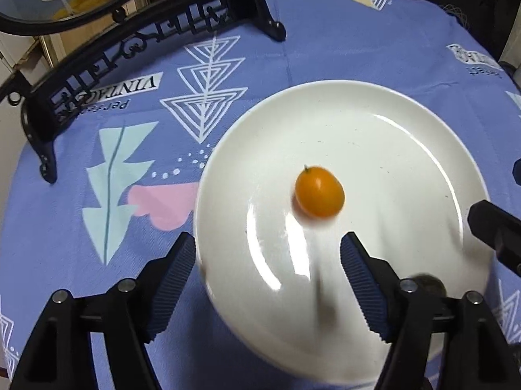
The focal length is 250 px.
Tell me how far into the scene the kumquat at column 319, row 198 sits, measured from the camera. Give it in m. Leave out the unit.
0.166
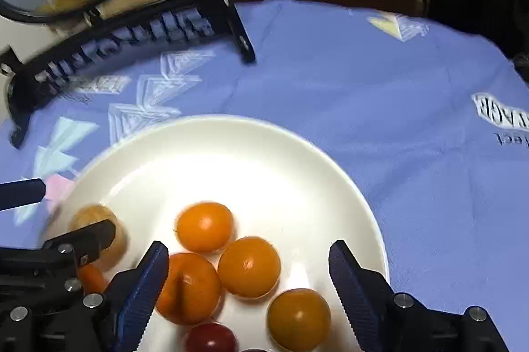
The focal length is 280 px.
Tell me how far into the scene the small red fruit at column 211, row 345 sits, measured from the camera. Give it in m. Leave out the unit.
0.130
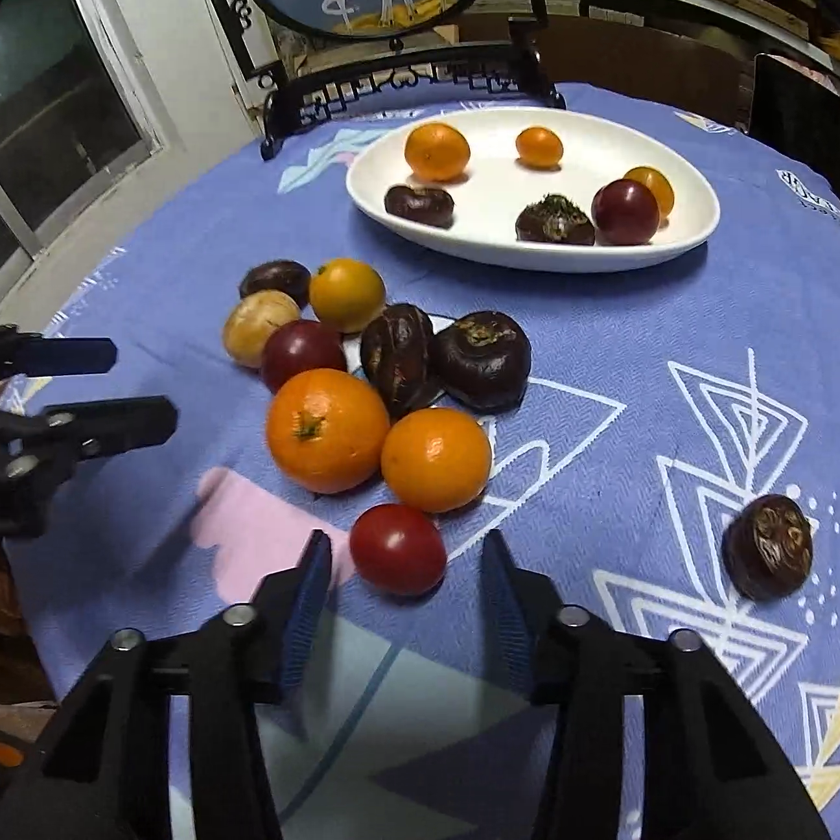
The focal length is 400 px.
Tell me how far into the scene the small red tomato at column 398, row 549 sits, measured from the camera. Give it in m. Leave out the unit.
0.115
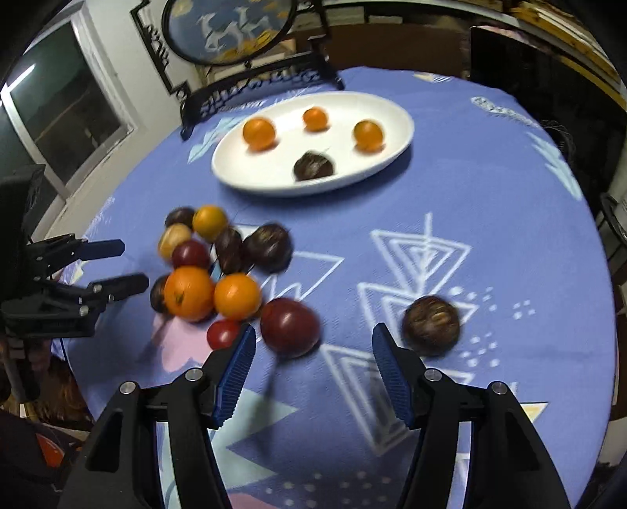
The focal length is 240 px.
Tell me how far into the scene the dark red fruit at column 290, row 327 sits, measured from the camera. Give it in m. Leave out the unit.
0.137
